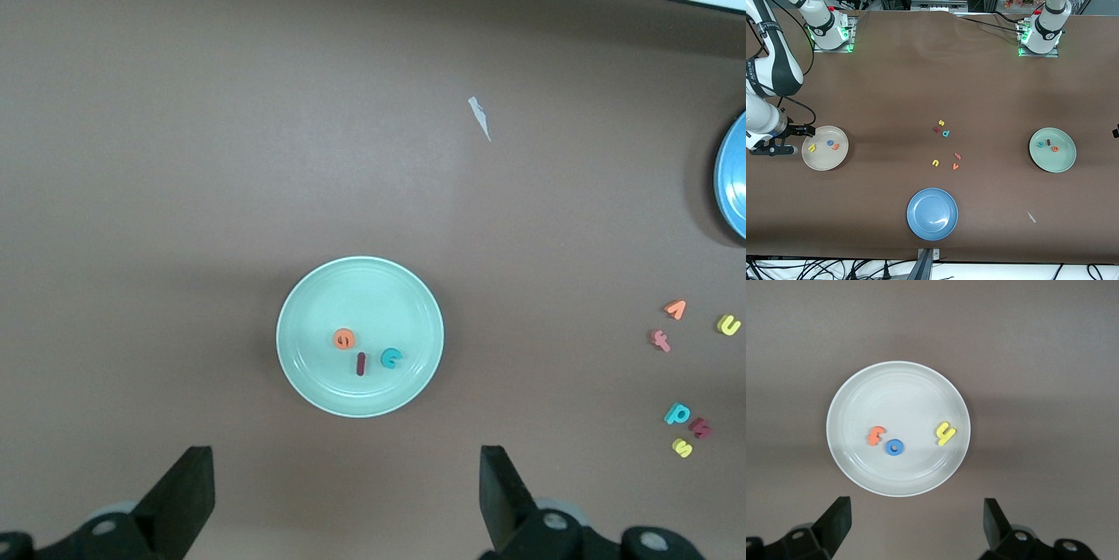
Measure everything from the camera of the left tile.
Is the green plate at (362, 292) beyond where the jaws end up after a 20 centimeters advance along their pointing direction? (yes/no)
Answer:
Yes
